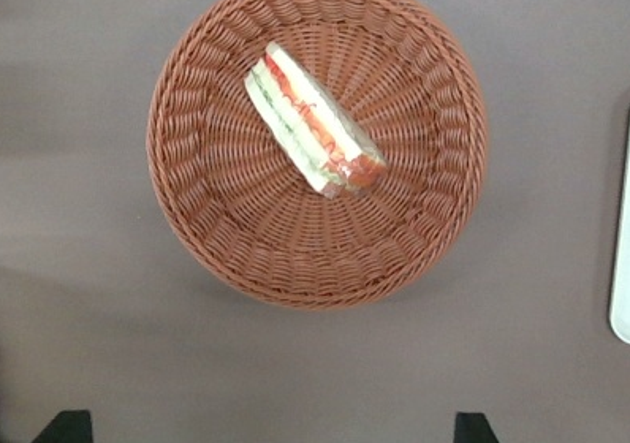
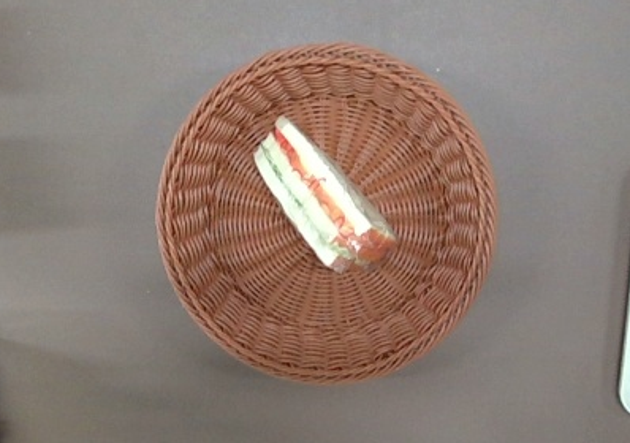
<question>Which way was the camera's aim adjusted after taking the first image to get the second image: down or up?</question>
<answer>up</answer>
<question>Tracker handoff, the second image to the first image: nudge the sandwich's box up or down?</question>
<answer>up</answer>
